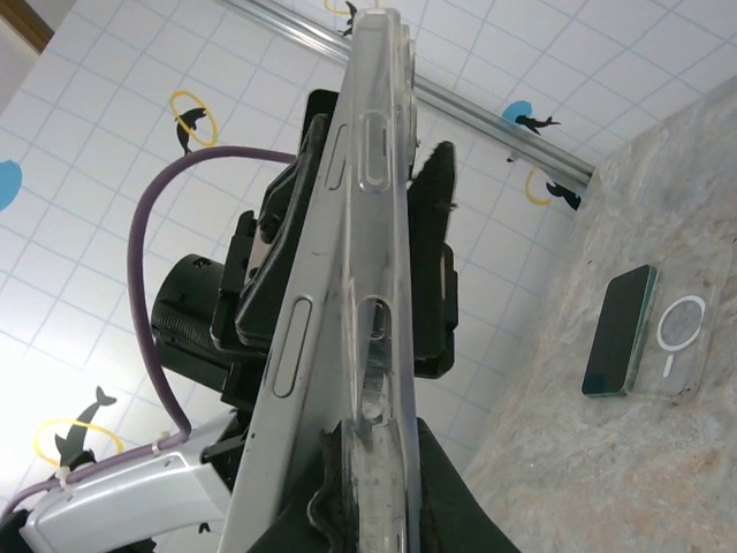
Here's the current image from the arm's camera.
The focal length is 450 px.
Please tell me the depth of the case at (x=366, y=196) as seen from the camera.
8.9 centimetres

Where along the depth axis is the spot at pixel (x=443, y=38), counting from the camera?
69.1 centimetres

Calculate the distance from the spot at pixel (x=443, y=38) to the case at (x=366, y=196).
70.6 centimetres

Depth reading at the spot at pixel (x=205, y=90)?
79.0 centimetres

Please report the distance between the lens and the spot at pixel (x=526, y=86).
70.5 centimetres

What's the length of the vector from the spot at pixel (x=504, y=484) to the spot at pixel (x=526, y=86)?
58.2 centimetres

